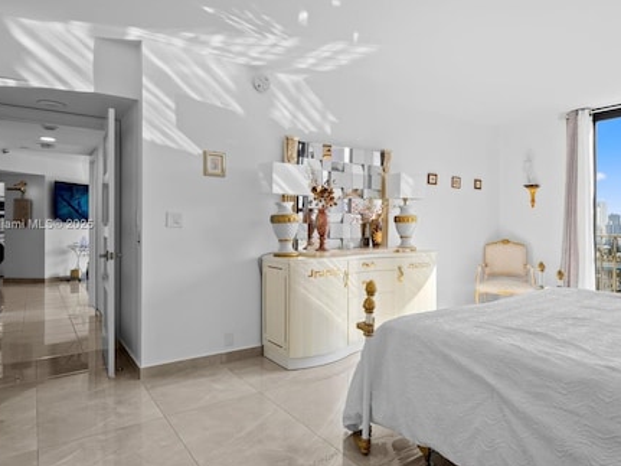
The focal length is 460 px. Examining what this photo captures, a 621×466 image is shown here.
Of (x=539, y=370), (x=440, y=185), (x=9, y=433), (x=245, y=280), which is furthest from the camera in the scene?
(x=440, y=185)

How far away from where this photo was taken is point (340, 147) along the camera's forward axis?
14.1 feet

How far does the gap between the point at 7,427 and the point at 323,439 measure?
176cm

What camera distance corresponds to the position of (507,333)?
6.14ft

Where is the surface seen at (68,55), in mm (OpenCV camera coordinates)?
(-1648, -1229, 3387)

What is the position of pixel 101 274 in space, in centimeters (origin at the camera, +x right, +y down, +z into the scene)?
(-186, 37, 444)

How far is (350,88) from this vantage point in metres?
4.37

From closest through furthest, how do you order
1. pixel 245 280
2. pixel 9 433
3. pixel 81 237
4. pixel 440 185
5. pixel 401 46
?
pixel 9 433 → pixel 401 46 → pixel 245 280 → pixel 440 185 → pixel 81 237

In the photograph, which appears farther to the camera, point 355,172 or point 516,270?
point 516,270

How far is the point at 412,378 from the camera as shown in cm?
203

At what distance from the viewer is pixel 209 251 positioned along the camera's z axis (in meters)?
3.76

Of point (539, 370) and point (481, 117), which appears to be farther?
point (481, 117)

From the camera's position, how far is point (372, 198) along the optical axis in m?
4.51

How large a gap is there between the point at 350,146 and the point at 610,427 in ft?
11.3

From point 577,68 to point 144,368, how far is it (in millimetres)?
4116

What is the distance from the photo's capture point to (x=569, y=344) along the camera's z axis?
169 centimetres

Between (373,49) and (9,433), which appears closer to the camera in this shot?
(9,433)

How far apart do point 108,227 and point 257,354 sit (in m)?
1.54

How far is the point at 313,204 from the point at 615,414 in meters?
3.13

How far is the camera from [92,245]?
5920 mm

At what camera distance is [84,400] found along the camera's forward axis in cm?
318

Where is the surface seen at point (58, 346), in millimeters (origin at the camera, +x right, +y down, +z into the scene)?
(-2244, 1024, 4491)

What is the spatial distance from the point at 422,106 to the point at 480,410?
376 cm
